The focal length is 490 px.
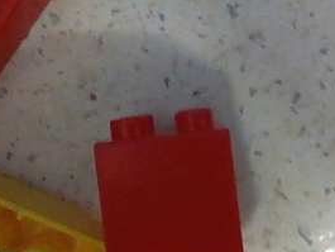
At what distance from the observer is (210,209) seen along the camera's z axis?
4.45 inches

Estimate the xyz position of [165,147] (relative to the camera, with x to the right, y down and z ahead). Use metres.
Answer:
(0.000, 0.005, 0.113)

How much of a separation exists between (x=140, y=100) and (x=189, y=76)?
0.051 feet

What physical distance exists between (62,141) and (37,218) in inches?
1.14

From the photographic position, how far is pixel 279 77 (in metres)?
0.14

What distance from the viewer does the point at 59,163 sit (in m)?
0.15

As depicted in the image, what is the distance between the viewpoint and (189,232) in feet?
0.37

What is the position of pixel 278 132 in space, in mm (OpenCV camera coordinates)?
(32, 2, 143)

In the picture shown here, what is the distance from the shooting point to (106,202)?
114 millimetres

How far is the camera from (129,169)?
0.11 metres

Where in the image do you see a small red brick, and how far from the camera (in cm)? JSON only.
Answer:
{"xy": [171, 208], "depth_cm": 11.3}

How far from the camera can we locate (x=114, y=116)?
14.5 centimetres

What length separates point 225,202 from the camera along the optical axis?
0.370 feet

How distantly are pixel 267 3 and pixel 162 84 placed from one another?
39 millimetres

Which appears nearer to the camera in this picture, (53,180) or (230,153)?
(230,153)

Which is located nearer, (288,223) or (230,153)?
(230,153)

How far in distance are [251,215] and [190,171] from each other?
40 mm
